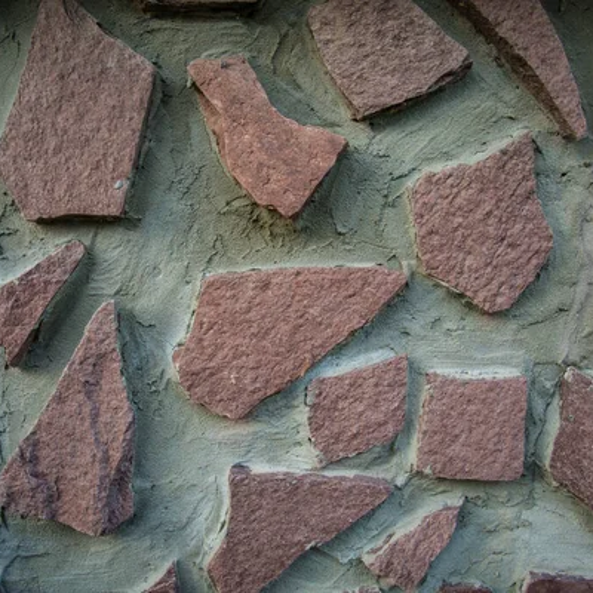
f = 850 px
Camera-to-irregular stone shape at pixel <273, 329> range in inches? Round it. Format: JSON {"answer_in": 35}
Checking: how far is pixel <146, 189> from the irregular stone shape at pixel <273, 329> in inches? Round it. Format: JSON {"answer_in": 8}
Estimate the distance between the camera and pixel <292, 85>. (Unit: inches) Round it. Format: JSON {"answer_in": 36}
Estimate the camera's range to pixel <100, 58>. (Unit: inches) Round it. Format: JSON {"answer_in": 36}
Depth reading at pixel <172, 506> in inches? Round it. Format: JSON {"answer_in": 37}
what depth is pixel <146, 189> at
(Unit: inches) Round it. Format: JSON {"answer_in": 36}
